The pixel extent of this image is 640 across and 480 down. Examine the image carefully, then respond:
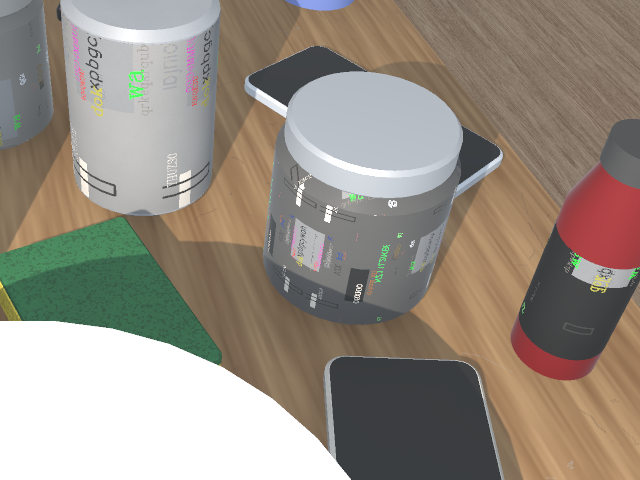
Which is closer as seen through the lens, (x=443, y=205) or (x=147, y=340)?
(x=147, y=340)

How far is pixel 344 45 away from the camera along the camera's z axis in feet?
2.03

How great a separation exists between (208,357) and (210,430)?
3.83 inches

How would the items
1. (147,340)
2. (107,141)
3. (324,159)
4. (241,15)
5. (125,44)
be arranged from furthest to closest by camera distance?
(241,15) > (107,141) > (125,44) > (324,159) > (147,340)

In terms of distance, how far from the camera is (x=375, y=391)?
38.6cm

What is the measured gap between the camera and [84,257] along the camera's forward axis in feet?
1.29

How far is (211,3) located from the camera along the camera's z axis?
0.41 metres

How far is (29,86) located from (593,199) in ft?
0.97

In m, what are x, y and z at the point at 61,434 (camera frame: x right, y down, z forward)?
(-0.084, 0.063, 0.285)

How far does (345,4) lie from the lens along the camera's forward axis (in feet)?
2.16

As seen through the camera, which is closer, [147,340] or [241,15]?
[147,340]

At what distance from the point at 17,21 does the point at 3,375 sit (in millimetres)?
242

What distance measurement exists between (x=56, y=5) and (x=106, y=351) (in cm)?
42.0

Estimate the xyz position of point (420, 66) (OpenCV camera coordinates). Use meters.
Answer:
(0.070, -0.121, 0.610)

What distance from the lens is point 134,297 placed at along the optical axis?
380mm

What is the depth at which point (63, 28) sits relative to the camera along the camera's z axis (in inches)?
16.04

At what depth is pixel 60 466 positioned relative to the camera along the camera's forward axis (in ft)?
0.97

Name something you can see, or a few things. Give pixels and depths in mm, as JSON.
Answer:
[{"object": "jar", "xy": [360, 196], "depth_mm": 370}]
